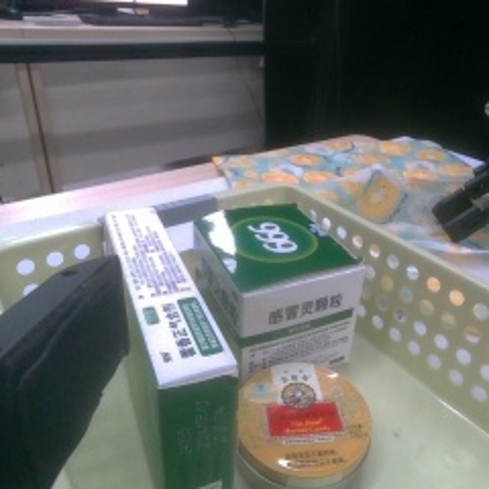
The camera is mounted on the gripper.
Query: What's the minimum gripper opening that fits around the green-and-white box @ <282, 276> in cm?
Result: Around 8.6 centimetres across.
Query: Let me know the depth of the pale yellow-green perforated basket. Report lengths in cm.
Result: The camera is 25.0 centimetres from the pale yellow-green perforated basket.
